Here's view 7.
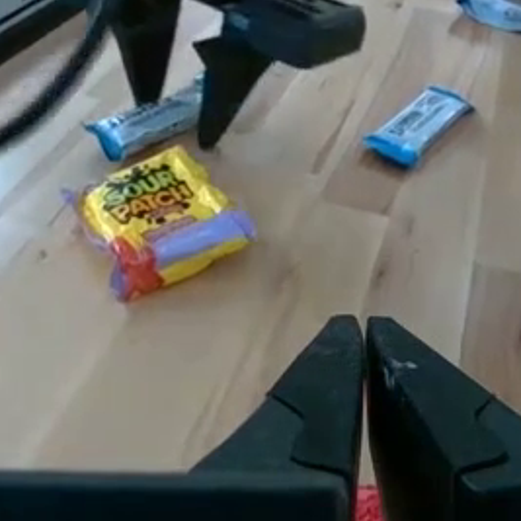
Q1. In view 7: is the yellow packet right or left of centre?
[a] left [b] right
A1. a

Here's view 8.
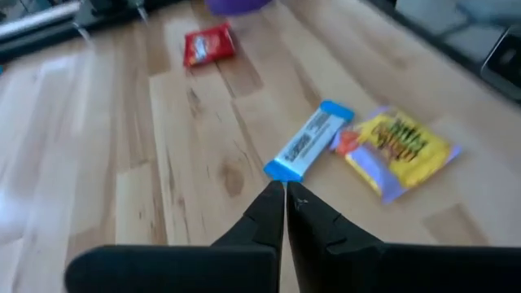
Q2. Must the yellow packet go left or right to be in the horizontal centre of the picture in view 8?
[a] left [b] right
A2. a

